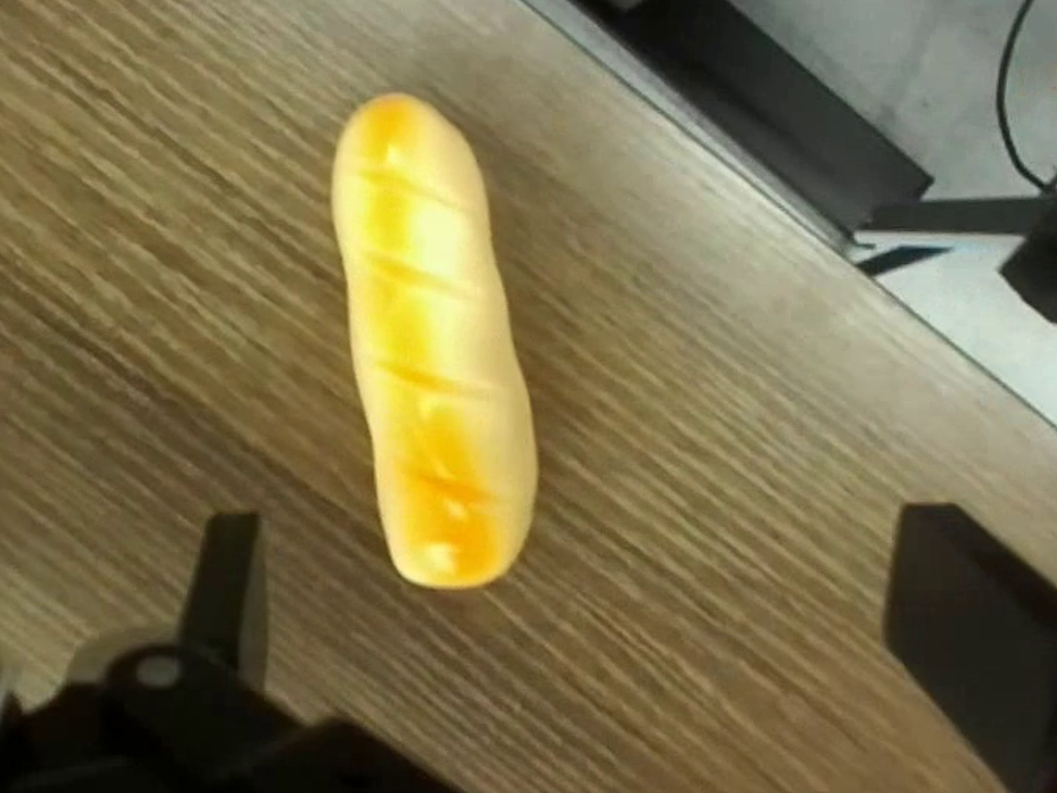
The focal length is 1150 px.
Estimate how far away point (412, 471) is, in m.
0.229
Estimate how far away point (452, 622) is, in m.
0.261
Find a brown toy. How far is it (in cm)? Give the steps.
Position in the image: (439, 348)
Opposite edges: (388, 95), (478, 587)
Apparent span = sqrt((478 - 388)^2 + (587 - 95)^2) = 500 px
True span: about 9.9 cm
Distance from the camera = focal length * true span / apparent span = 1150 * 9.9 / 500 = 22.8 cm
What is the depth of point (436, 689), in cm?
26.4
